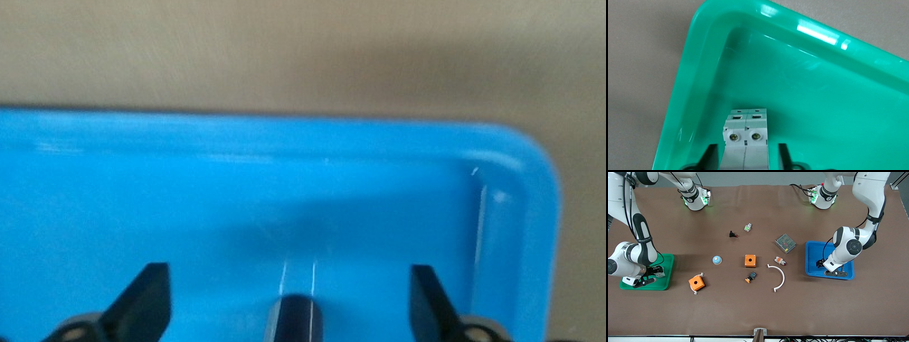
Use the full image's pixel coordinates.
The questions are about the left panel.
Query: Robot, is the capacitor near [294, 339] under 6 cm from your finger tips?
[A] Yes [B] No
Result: [A] Yes
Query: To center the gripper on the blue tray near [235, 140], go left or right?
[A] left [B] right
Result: [A] left
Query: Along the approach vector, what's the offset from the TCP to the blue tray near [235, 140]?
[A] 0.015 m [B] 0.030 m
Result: [B] 0.030 m
